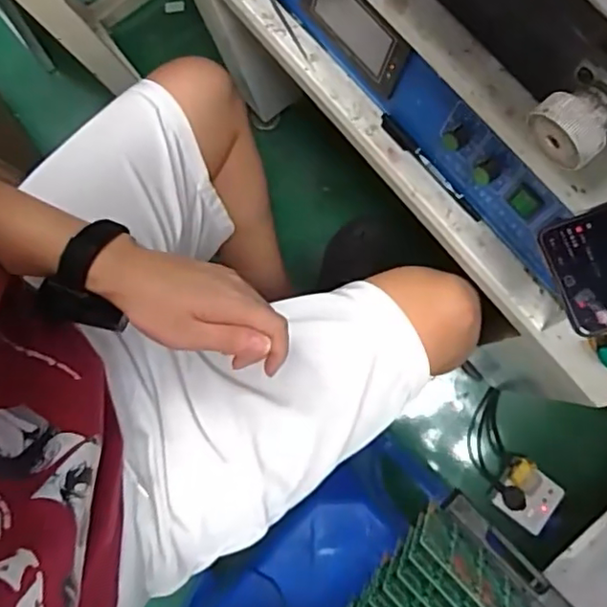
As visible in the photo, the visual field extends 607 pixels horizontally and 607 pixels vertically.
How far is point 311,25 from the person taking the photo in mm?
574

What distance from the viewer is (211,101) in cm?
74.2

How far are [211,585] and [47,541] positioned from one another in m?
0.48

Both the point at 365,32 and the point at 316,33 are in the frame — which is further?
the point at 365,32

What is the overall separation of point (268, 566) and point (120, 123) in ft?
1.63

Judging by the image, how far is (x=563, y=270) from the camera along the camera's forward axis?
1.259 ft

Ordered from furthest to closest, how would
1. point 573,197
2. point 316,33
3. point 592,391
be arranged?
point 316,33 > point 592,391 > point 573,197

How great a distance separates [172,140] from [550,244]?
460 millimetres

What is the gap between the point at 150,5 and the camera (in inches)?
45.07

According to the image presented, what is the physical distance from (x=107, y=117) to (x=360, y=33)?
0.32 metres

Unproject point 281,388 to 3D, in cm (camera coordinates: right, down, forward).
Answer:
(-1.8, 7.4, 56.0)

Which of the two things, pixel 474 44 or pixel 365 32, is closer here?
pixel 474 44

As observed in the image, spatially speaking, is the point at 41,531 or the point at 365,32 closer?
the point at 41,531

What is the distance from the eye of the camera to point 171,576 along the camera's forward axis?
22.43 inches

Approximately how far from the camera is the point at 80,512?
1.165 feet

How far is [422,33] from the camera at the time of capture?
1.362ft

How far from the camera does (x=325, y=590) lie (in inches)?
24.42

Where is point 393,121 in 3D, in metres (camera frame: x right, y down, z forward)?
(0.089, -0.180, 0.556)

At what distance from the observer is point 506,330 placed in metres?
0.60

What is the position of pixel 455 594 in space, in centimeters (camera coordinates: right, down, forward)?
(13.2, 24.4, 53.8)

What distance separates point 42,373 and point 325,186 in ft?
2.53

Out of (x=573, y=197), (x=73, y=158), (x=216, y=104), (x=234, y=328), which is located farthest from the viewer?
(x=216, y=104)

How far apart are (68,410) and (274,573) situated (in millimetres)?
311
